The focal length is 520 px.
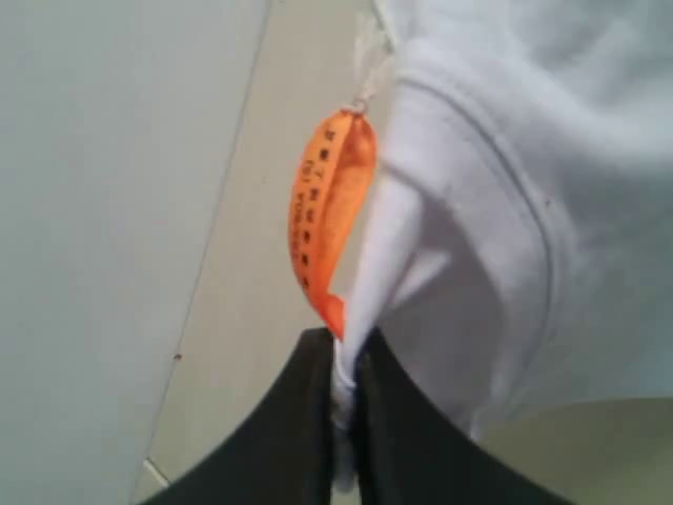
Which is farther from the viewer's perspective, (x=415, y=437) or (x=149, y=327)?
(x=149, y=327)

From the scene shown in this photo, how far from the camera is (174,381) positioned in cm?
51.9

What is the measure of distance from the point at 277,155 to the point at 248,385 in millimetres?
204

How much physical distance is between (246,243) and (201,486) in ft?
1.33

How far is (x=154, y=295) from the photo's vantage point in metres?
0.47

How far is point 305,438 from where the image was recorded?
7.4 cm

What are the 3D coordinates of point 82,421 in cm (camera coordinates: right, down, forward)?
(-22.2, 16.9, 46.1)

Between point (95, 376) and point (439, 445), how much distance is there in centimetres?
45.2

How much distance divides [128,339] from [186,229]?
11.0 cm

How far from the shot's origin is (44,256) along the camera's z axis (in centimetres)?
37.5

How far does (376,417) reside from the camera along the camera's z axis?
0.08 m

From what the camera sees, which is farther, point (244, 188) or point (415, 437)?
point (244, 188)

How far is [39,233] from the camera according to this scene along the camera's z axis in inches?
14.41

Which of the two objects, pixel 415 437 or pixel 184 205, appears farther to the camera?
pixel 184 205

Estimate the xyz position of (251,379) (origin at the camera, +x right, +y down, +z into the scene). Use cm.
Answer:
(-7.3, 13.2, 45.7)

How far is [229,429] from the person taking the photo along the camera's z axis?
47.2 cm

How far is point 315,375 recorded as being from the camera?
93 mm

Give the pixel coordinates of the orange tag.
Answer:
(328, 205)
